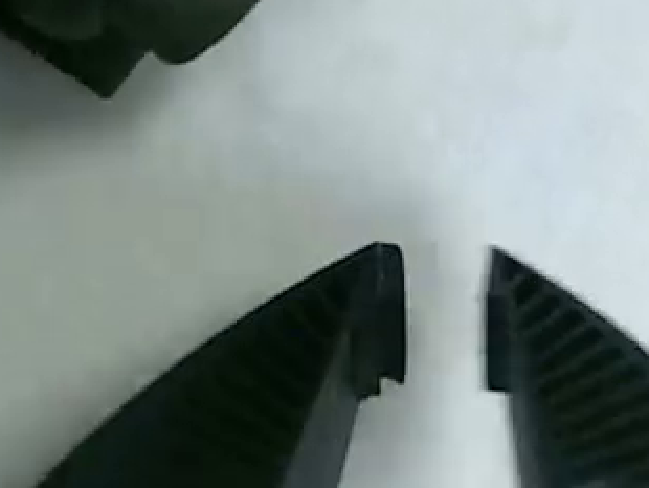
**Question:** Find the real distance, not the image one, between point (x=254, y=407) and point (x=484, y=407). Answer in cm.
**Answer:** around 5.9 centimetres

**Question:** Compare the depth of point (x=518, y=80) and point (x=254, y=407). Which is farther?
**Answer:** point (x=518, y=80)

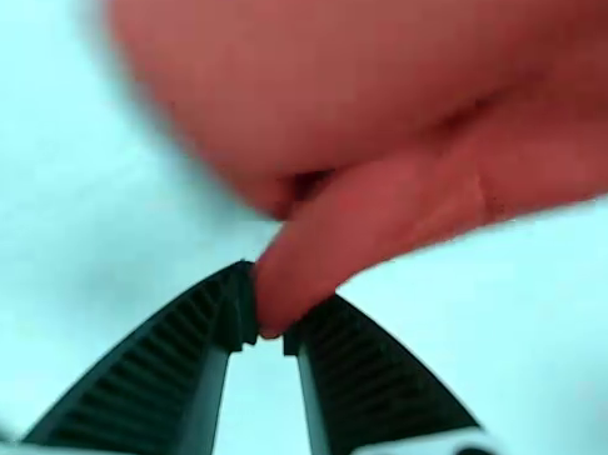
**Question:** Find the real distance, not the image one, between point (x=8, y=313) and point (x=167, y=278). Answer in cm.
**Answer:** around 4.2 centimetres

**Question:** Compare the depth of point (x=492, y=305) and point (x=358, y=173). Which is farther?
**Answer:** point (x=492, y=305)

